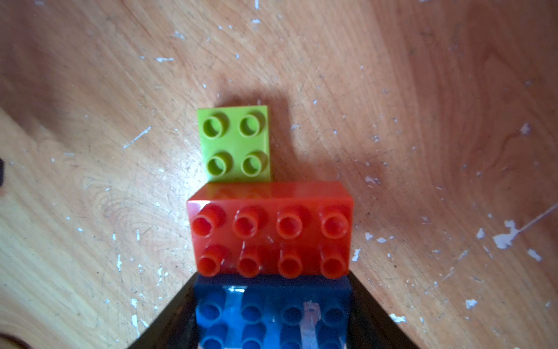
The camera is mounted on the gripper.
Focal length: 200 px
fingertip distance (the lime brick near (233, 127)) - 7 centimetres.
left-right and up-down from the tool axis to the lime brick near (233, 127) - Left by 2 centimetres; up by 7 centimetres.
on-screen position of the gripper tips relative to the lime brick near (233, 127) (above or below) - Below.
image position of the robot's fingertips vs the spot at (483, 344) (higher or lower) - Higher.
